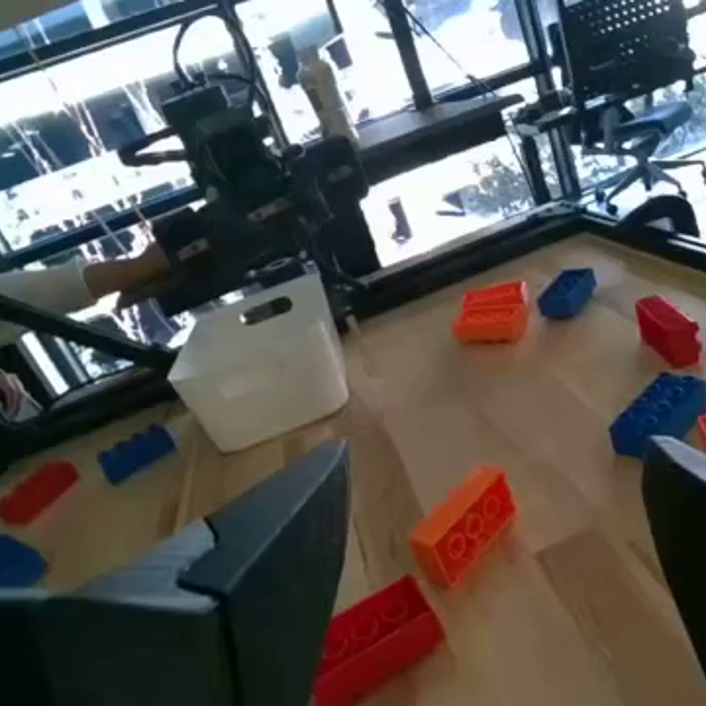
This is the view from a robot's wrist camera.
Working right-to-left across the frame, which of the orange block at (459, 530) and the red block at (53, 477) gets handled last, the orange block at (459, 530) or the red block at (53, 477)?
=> the red block
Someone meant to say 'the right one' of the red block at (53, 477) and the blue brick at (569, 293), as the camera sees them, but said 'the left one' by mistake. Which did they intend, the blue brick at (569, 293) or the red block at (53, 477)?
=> the blue brick
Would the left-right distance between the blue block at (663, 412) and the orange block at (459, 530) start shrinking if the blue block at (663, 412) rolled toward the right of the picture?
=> no
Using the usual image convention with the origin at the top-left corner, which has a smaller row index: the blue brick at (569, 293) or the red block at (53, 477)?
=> the blue brick
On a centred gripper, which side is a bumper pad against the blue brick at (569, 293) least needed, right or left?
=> left
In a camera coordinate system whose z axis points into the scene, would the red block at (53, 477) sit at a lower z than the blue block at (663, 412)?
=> no
